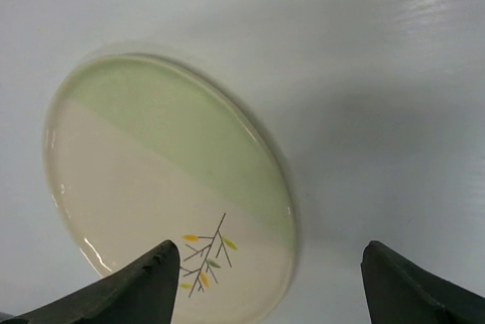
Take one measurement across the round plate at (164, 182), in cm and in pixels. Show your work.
Physical span ≈ 21.1 cm
Opposite edges: (49, 109), (294, 270)
Span in pixels = sqrt((294 - 49)^2 + (270 - 109)^2) = 293 px
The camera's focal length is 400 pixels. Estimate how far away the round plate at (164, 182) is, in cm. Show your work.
Distance from the camera = focal length * physical span / span in pixels = 400 * 21.1 / 293 = 28.8 cm
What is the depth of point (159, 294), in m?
0.12
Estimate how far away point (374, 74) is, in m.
0.19
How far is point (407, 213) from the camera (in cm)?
20.9
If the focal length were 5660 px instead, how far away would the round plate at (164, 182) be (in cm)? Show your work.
Distance from the camera = focal length * physical span / span in pixels = 5660 * 21.1 / 293 = 407.6 cm
